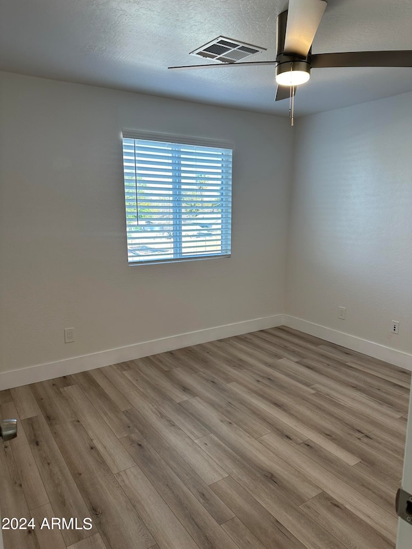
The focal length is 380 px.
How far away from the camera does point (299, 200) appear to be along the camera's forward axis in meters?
4.44

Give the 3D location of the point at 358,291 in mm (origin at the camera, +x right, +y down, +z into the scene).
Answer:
(1570, 172, 3852)

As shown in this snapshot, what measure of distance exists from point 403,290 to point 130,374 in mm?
2605

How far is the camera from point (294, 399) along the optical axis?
2941 mm

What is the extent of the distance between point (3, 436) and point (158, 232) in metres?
2.91

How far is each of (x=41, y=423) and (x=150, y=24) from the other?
8.45ft

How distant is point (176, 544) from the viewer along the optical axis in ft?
5.48

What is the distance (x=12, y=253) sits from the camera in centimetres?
295

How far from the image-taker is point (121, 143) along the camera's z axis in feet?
10.9

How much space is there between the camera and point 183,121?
3.64 metres

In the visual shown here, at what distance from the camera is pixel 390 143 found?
343 cm

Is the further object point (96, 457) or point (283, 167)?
point (283, 167)

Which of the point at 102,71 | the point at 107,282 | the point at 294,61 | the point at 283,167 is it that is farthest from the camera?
the point at 283,167

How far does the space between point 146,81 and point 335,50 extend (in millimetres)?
1430

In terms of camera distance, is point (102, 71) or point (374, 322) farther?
point (374, 322)

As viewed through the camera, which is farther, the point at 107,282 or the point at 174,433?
the point at 107,282

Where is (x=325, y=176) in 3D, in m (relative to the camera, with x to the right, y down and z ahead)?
(1.30, -1.07, 4.08)

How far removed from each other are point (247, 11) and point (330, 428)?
8.36ft

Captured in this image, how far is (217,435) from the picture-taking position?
8.13 ft

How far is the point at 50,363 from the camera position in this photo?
127 inches

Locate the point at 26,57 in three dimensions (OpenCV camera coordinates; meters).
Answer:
(-1.19, -1.43, 2.47)

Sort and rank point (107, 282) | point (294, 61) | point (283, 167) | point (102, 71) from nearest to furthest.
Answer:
point (294, 61) → point (102, 71) → point (107, 282) → point (283, 167)

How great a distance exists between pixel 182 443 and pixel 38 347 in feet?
5.09
